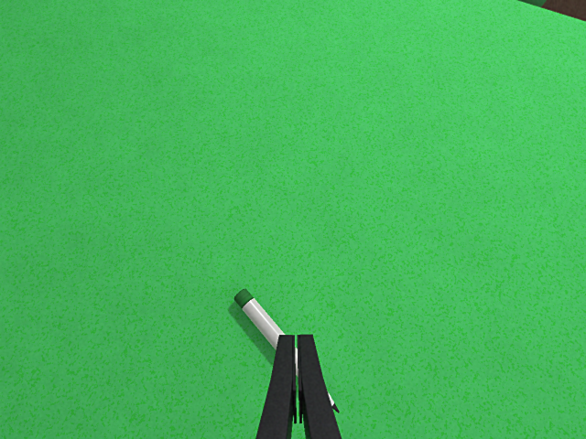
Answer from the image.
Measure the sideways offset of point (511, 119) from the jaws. In the left-right direction, point (511, 119) is displaced from the claw by 24.7 centimetres right.
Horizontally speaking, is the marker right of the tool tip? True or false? false
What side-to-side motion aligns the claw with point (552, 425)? The arm's lateral step to align the jaws with point (552, 425) is 19.4 centimetres right.
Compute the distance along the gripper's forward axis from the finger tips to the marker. Along the gripper's pointing direction, the marker lies ahead of the fingertips by 9.6 centimetres.
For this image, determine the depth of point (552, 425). The distance between the camera and point (552, 425) comes out to 21.7 centimetres.
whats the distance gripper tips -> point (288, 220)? Point (288, 220) lies roughly 17.2 centimetres from the fingertips.
